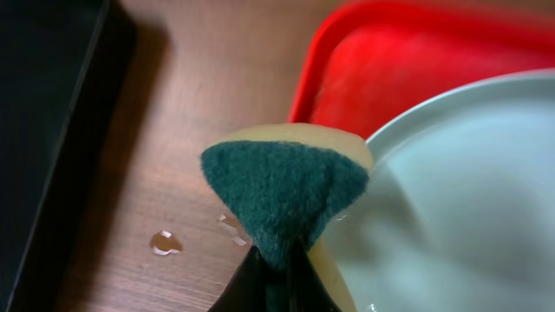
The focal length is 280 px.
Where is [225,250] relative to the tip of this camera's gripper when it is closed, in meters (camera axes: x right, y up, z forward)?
(-0.034, -0.029, 0.094)

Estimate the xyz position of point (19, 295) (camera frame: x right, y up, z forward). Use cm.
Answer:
(-14.8, -7.9, 16.0)

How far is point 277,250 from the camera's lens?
0.265 feet

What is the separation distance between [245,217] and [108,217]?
16.3 centimetres

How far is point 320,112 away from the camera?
0.623 ft

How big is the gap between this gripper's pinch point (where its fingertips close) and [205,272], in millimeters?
114

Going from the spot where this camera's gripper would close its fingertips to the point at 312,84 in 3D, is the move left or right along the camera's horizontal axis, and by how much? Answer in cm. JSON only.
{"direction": "right", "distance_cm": 2.4}

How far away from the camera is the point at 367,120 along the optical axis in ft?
0.611

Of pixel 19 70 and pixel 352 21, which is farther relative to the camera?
pixel 19 70

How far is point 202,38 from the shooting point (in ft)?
0.679

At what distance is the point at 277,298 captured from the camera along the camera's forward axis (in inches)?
3.13

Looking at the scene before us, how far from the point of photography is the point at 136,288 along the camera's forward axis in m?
0.193

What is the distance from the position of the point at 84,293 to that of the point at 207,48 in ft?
0.642

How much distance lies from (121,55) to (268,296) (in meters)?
0.195

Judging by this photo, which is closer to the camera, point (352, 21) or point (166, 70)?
point (352, 21)

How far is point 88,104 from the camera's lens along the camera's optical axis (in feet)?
0.570

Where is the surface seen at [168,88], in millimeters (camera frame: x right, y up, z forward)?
(-80, 50, 206)

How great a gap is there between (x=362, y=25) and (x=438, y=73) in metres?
0.060

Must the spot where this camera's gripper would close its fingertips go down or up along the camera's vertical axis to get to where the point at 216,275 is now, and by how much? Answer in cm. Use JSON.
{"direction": "down", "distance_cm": 4.5}

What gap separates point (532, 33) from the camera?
0.574 ft

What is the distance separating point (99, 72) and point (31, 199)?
0.368ft

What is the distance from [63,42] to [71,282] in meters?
0.179

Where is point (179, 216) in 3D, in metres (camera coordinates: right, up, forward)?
(-0.069, -0.041, 0.195)

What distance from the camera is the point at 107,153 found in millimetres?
205
